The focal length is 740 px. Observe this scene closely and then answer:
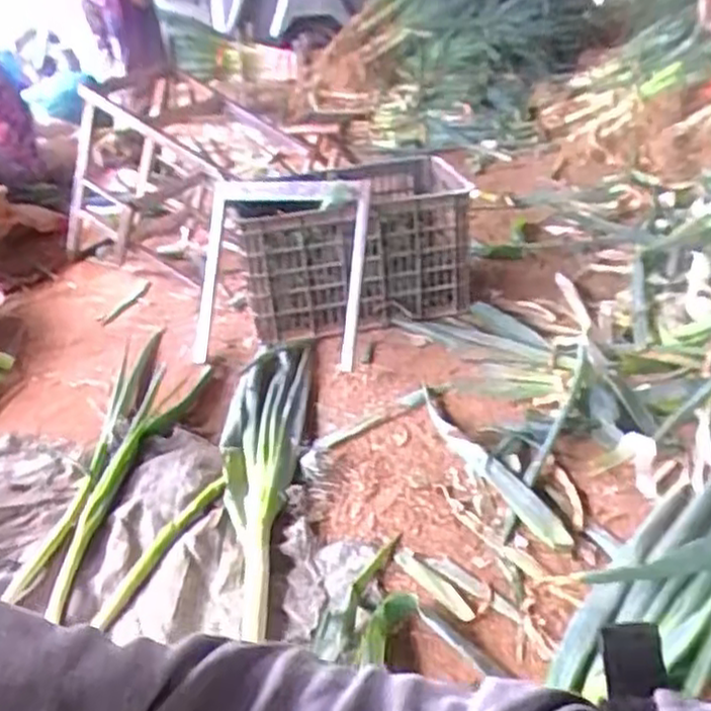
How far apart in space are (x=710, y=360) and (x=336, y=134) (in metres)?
1.657

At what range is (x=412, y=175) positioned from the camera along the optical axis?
6.396ft

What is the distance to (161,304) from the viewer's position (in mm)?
1862

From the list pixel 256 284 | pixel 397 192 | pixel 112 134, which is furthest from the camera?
pixel 112 134

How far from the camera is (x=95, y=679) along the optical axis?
0.250 metres

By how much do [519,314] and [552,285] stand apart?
0.764 ft

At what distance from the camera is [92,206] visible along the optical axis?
202.5 cm

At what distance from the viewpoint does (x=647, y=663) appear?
0.267 meters

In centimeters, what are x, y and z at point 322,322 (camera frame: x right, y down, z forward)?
(-7.5, -7.5, 167.1)

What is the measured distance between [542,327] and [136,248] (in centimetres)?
112.2

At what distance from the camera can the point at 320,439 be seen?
1.365 m

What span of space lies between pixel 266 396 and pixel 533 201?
134.1cm

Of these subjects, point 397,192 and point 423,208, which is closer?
point 423,208

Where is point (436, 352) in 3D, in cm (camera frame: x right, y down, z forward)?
(18.4, -0.7, 168.6)

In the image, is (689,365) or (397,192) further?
(397,192)

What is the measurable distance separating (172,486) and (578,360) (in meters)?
0.792

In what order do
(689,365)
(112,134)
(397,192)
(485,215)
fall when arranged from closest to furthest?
1. (689,365)
2. (397,192)
3. (485,215)
4. (112,134)

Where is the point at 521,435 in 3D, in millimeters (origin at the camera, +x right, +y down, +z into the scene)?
(286, 138, 1280)

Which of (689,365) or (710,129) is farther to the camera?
(710,129)

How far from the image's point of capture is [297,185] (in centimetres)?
163.0

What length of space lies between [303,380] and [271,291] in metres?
0.232

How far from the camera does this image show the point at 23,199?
2.427 metres

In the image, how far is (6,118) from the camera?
7.645ft
